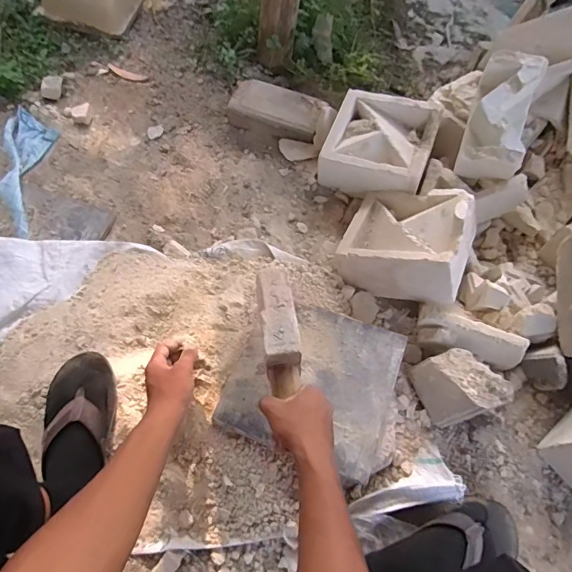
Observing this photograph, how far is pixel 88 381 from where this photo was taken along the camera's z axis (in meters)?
0.633

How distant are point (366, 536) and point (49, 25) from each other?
4.601ft

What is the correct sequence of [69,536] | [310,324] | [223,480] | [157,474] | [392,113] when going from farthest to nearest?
[392,113]
[310,324]
[223,480]
[157,474]
[69,536]

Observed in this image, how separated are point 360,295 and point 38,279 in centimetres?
59.7

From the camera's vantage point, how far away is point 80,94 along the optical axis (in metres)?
1.075

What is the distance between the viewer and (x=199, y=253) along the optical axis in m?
0.852

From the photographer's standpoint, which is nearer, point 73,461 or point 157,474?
point 157,474

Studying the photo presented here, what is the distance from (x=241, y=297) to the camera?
0.771 meters

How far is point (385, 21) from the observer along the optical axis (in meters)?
1.287

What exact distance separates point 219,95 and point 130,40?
33.5 cm

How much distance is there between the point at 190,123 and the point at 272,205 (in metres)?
0.314

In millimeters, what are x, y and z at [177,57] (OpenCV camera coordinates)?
(-287, -596, 1170)

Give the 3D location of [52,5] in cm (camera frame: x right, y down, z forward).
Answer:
(-62.9, -75.3, 118.0)

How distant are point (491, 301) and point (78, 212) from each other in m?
0.806

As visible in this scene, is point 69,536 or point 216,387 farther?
point 216,387

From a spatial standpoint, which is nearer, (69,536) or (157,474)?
(69,536)

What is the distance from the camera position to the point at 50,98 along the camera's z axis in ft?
3.441

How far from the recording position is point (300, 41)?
3.658 feet

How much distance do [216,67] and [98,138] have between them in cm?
35.8

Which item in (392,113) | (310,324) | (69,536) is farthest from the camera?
(392,113)

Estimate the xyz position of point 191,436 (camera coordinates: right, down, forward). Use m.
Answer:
(-0.145, 0.229, 0.655)

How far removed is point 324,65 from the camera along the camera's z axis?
1133 millimetres

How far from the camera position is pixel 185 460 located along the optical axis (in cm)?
64.8
